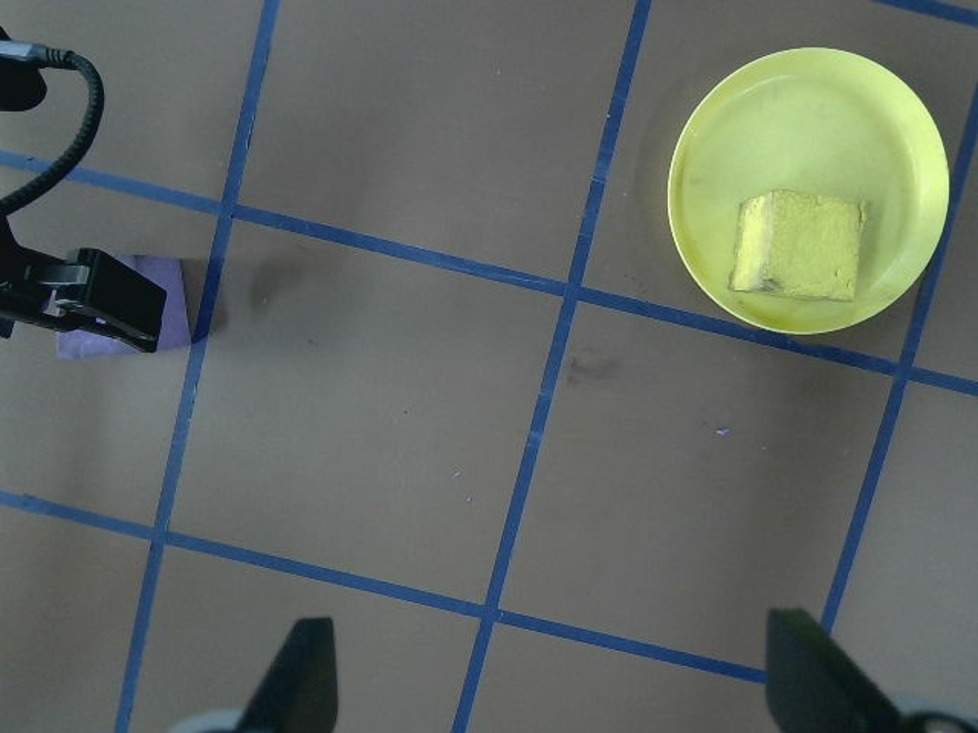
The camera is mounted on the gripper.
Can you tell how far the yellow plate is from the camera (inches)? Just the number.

18.6

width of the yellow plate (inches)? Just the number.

7.2

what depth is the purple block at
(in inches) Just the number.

18.0

